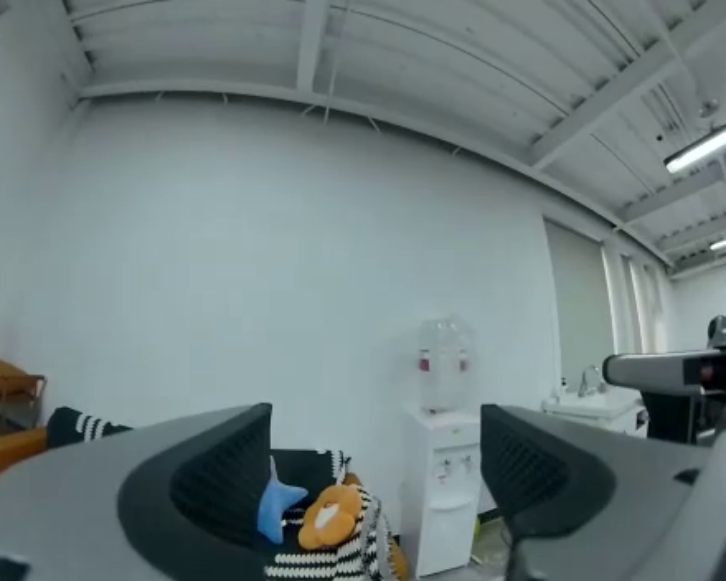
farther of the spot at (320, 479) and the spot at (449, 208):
The spot at (449, 208)
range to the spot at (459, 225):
1.58 m
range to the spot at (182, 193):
1.19 m
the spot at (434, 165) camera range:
1.66 m
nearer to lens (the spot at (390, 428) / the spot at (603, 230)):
The spot at (390, 428)
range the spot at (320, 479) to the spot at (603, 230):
3.65 m
